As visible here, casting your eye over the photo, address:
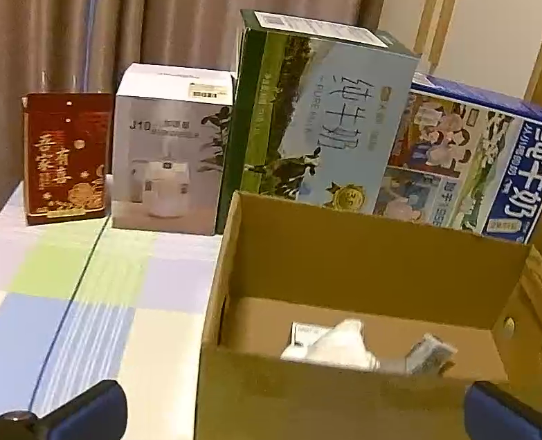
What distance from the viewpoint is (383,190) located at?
27.71 inches

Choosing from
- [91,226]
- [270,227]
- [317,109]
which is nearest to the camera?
[270,227]

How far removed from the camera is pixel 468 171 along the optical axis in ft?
2.260

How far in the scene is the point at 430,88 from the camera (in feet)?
2.071

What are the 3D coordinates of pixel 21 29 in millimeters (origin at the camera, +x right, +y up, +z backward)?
(-749, 581, -1348)

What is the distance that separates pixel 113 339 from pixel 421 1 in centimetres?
103.2

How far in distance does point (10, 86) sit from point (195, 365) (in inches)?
51.90

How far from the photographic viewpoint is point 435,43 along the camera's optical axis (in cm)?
103.5

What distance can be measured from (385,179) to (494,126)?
17.1 centimetres

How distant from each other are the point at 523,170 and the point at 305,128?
33.7 cm

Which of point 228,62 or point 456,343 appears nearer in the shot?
point 456,343

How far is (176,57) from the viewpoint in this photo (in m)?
1.444

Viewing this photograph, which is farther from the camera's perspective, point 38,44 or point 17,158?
point 17,158

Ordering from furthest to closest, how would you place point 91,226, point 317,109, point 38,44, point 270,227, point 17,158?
1. point 17,158
2. point 38,44
3. point 91,226
4. point 317,109
5. point 270,227

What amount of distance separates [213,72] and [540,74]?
0.500m

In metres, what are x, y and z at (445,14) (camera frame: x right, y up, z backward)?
(0.365, 0.444, -1.000)

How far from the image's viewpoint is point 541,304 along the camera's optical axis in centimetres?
47.5

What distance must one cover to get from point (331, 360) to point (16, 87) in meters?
1.430

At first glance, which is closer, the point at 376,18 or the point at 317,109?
the point at 317,109

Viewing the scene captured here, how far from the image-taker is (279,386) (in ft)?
1.112

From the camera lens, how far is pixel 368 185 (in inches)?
25.75

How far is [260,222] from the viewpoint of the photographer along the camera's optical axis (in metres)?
0.516

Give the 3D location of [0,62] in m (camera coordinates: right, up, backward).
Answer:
(-0.817, 0.487, -1.360)
